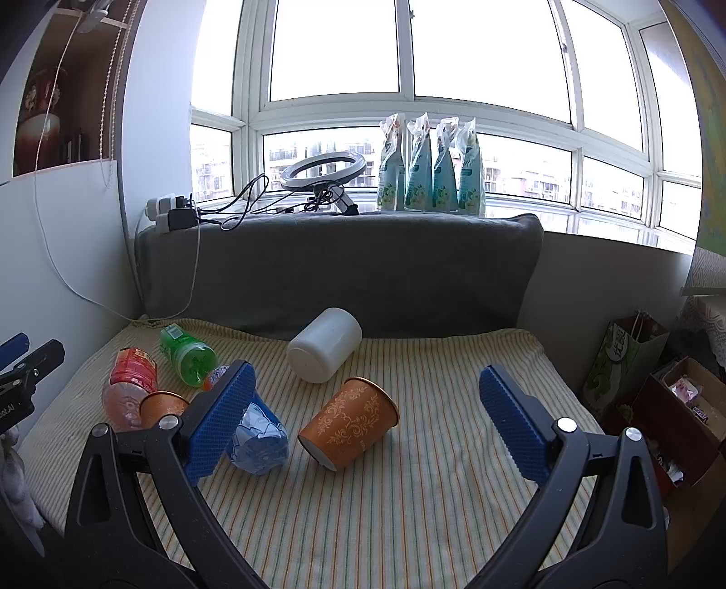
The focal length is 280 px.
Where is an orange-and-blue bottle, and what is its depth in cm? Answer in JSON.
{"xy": [253, 430], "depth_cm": 20.7}
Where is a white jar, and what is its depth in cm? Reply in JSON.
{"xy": [324, 344], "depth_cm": 34.1}
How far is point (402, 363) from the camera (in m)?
0.39
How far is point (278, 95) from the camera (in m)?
1.01
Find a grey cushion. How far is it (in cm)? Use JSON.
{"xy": [340, 271], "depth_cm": 46.0}
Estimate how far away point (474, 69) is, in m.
0.92
